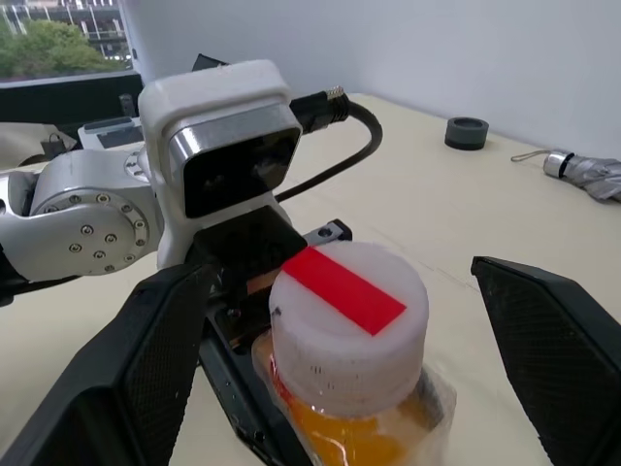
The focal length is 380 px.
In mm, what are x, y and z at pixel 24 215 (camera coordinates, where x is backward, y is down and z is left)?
(-185, -10, 139)

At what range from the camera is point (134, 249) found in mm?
212

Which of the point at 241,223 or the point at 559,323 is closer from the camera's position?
the point at 559,323

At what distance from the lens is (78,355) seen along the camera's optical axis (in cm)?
6.0

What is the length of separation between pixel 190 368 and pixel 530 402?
0.232 ft

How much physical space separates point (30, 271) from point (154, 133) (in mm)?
129

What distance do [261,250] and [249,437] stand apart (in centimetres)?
6.5

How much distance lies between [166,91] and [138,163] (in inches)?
4.05

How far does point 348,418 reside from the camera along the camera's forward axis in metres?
0.10

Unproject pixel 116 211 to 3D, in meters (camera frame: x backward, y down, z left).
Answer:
(-0.193, -0.012, 0.097)

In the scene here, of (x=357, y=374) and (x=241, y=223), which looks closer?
(x=357, y=374)

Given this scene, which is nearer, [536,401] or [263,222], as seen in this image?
[536,401]

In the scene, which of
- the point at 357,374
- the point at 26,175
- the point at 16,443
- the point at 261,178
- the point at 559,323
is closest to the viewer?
the point at 16,443

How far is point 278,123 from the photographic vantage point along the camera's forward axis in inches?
4.82

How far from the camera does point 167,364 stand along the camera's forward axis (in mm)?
69

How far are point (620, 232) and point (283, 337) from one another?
0.47m

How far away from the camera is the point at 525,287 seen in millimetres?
79

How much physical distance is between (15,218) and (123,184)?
2.00 inches

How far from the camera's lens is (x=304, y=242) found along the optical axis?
15.3 cm

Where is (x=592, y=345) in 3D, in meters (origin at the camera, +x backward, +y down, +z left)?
(-0.062, 0.018, -0.047)

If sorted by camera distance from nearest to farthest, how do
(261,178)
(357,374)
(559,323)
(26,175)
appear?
(559,323) < (357,374) < (261,178) < (26,175)

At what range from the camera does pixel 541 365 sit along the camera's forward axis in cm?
7.3

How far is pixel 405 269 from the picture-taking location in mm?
104
